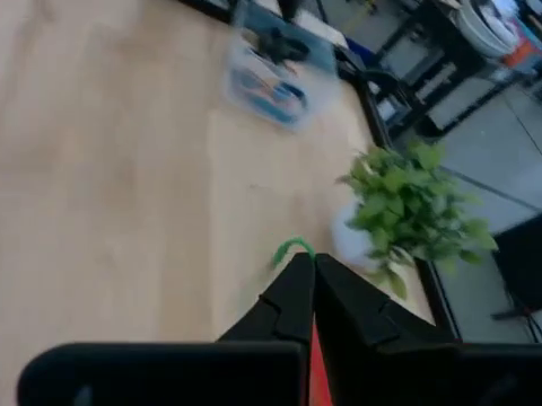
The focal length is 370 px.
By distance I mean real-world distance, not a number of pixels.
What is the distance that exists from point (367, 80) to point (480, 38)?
1.195 meters

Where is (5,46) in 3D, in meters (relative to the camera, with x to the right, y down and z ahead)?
(-0.244, -0.143, 0.336)

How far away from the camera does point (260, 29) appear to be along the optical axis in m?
0.517

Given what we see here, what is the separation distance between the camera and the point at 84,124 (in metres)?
0.336

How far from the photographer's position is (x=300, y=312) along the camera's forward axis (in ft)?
0.225

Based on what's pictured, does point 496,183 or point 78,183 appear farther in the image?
point 496,183

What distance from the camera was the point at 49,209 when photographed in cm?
28.2

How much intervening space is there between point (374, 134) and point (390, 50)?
1457mm

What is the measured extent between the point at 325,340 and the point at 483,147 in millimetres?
3772

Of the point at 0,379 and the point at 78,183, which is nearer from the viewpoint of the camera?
the point at 0,379

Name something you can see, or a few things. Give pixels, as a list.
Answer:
- green rubber band [290, 247]

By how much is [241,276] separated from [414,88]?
2.401 m

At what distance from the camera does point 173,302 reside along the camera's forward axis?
29.4 cm

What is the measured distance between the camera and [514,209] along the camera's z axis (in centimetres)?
297.9

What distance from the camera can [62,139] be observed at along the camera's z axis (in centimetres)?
31.8

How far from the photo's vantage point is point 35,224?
270 millimetres

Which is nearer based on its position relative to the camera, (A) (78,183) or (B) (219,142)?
(A) (78,183)

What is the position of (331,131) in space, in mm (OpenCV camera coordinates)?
(92, -109, 558)
